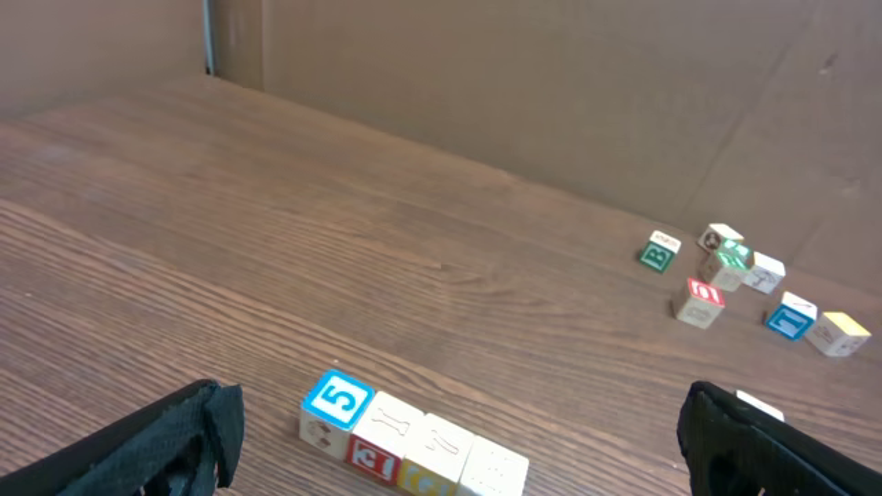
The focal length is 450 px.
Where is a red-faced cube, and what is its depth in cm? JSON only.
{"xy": [390, 419], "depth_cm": 23.8}
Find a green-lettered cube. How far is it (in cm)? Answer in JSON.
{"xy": [663, 247], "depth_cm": 47.7}
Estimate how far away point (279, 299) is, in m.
0.332
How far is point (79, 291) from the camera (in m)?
0.298
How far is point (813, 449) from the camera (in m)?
0.065
